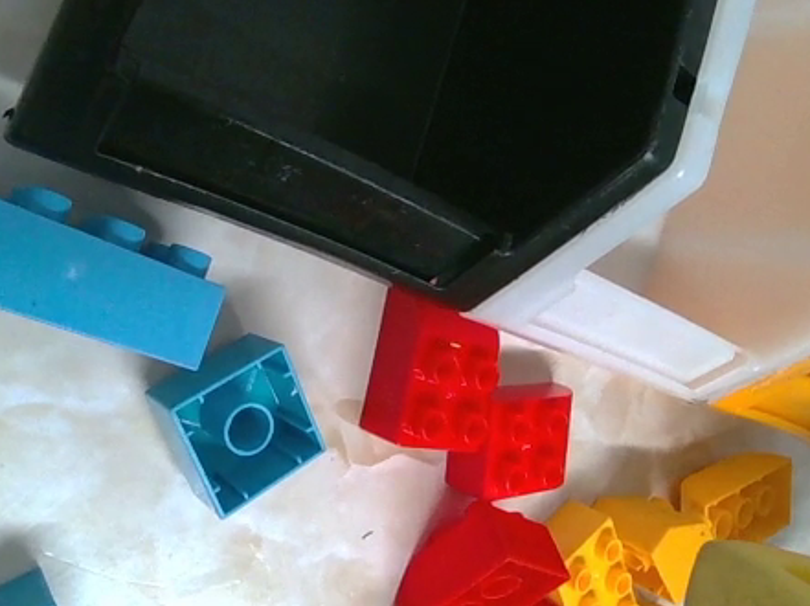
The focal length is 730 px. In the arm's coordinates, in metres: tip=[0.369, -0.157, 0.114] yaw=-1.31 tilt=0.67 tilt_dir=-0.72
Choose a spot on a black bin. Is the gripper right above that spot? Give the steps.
Black bin: at (392, 26)
Going straight down, the gripper lands at: (104, 411)
Gap right in the picture ≈ 0.081 m
Gap up in the picture ≈ 0.102 m
Picture right, in the arm's axes = (cos(yaw), sin(yaw)) = (cos(-1.31), sin(-1.31)) = (0.258, -0.966)
Picture up, in the arm's axes = (-sin(yaw), cos(yaw)) = (0.966, 0.258)
Move = gap right · picture right + gap up · picture up = 0.081 · (0.258, -0.966) + 0.102 · (0.966, 0.258) = (0.119, -0.052) m
Goal = tip + move = (0.369, -0.157) + (0.119, -0.052) = (0.488, -0.209) m
Length of the move = √(0.119² + (-0.052)²) = 0.130 m
Lined up (within 0.02 m)? 0.130 ≥ 0.02, so no
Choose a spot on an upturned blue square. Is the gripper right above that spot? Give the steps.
Upturned blue square: at (236, 425)
Going straight down, the gripper lands at: (104, 411)
Gap right in the picture ≈ 0.026 m
Gap up in the picture ≈ -0.003 m
Picture right, in the arm's axes = (cos(yaw), sin(yaw)) = (cos(-1.31), sin(-1.31)) = (0.258, -0.966)
Picture up, in the arm's axes = (-sin(yaw), cos(yaw)) = (0.966, 0.258)
Move = gap right · picture right + gap up · picture up = 0.026 · (0.258, -0.966) + (-0.003) · (0.966, 0.258) = (0.004, -0.026) m
Goal = tip + move = (0.369, -0.157) + (0.004, -0.026) = (0.373, -0.183) m
Length of the move = √(0.004² + (-0.026)²) = 0.026 m
Lined up (within 0.02 m)? 0.026 ≥ 0.02, so no
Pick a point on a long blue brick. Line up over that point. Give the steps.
Long blue brick: at (43, 256)
Going straight down, the gripper lands at: (104, 411)
Gap right in the picture ≈ -0.020 m
Gap up in the picture ≈ 0.038 m
Picture right, in the arm's axes = (cos(yaw), sin(yaw)) = (cos(-1.31), sin(-1.31)) = (0.258, -0.966)
Picture up, in the arm's axes = (-sin(yaw), cos(yaw)) = (0.966, 0.258)
Move = gap right · picture right + gap up · picture up = -0.020 · (0.258, -0.966) + 0.038 · (0.966, 0.258) = (0.032, 0.029) m
Goal = tip + move = (0.369, -0.157) + (0.032, 0.029) = (0.401, -0.128) m
Length of the move = √(0.032² + 0.029²) = 0.043 m
Lined up to begin with (within 0.02 m)? 0.043 ≥ 0.02, so no
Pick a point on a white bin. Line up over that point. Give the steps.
White bin: at (796, 136)
Going straight down, the gripper lands at: (104, 411)
Gap right in the picture ≈ 0.230 m
Gap up in the picture ≈ 0.078 m
Picture right, in the arm's axes = (cos(yaw), sin(yaw)) = (cos(-1.31), sin(-1.31)) = (0.258, -0.966)
Picture up, in the arm's axes = (-sin(yaw), cos(yaw)) = (0.966, 0.258)
Move = gap right · picture right + gap up · picture up = 0.230 · (0.258, -0.966) + 0.078 · (0.966, 0.258) = (0.135, -0.202) m
Goal = tip + move = (0.369, -0.157) + (0.135, -0.202) = (0.504, -0.359) m
Length of the move = √(0.135² + (-0.202)²) = 0.243 m
Lined up to begin with (within 0.02 m)? 0.243 ≥ 0.02, so no
